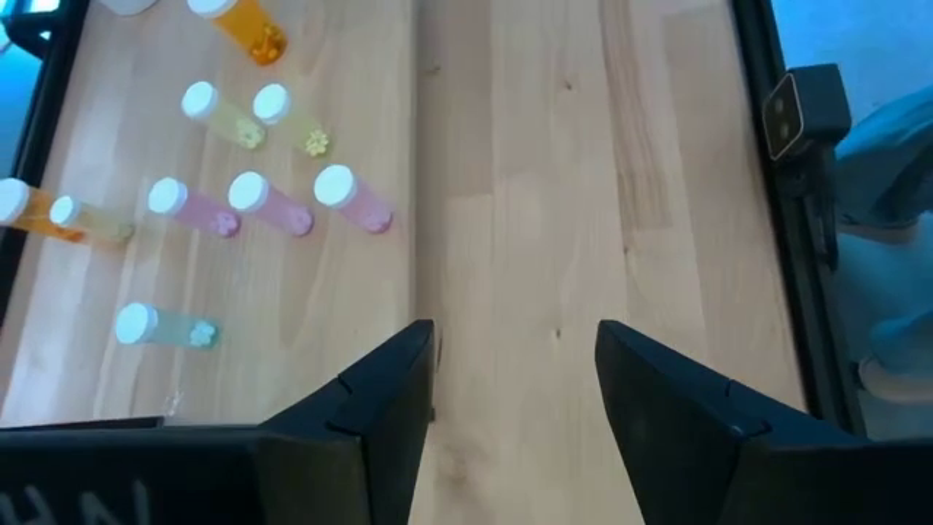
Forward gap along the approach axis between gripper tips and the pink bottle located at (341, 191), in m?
approx. 0.187 meters
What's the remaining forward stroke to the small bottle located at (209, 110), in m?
approx. 0.262 meters
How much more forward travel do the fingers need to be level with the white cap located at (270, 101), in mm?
approx. 242 millimeters
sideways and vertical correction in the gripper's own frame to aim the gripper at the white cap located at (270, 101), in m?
left: 0.148 meters / up: 0.052 meters
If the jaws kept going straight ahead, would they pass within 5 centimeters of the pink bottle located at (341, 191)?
nope
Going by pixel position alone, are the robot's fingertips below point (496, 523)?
nope
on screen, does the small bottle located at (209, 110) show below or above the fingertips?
above
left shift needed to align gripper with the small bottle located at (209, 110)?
yep
